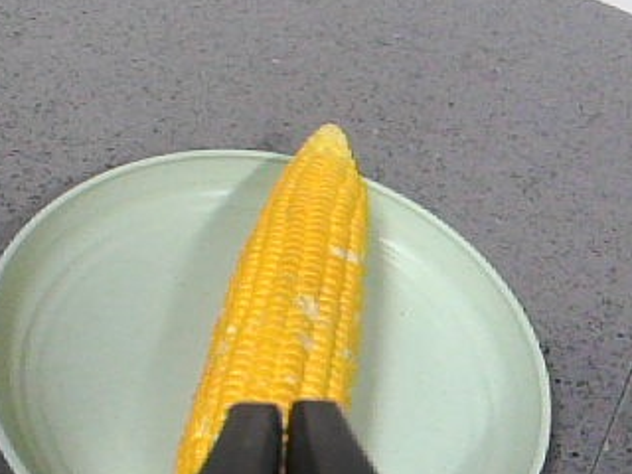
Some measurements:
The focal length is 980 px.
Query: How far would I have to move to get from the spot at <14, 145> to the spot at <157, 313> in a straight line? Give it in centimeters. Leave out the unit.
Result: 11.5
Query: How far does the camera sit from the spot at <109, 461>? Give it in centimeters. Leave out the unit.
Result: 30.9
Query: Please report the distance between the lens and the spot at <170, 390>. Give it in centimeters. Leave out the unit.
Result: 33.7
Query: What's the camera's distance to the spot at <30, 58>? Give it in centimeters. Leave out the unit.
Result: 46.5
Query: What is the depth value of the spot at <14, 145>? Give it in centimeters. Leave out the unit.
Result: 41.9
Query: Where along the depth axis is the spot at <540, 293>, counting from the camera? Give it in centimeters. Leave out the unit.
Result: 42.1
